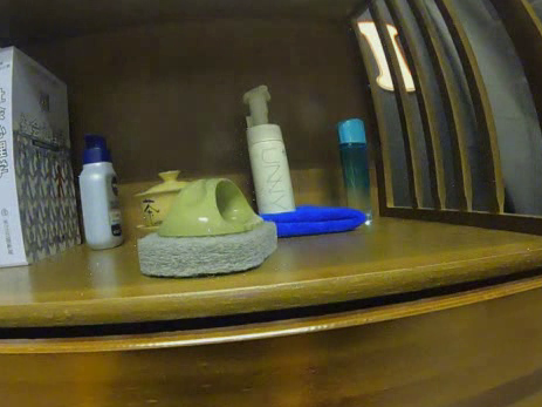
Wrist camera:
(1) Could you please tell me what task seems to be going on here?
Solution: Possibly picking up or tidying items
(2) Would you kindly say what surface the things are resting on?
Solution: They are resting on a brown wooden shelf.
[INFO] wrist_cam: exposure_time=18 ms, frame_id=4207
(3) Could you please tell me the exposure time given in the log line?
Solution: 18 ms
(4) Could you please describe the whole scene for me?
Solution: Several household items stand on a wooden shelf, including a patterned box on the left, a few bottles and a small yellowish lidded pot. In front is a green-handled object with a grey, rough-looking base, and a bright blue cloth-like item lies behind it. Dark vertical slats are on the right.
(5) Work out how far the white pump bottle at <267, 154> is from the camera's viewpoint. I need it in centimeters.
Solution: 48.6 cm
